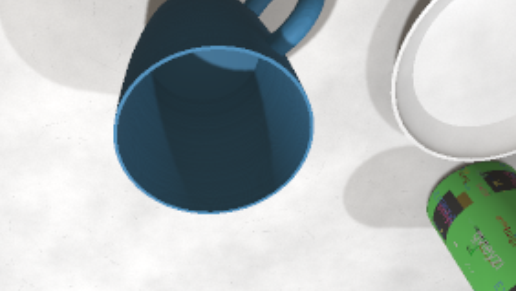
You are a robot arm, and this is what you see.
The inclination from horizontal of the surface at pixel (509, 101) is 0°.
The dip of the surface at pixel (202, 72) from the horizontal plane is 0°.
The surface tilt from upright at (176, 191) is 1°.
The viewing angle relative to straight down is 36°.
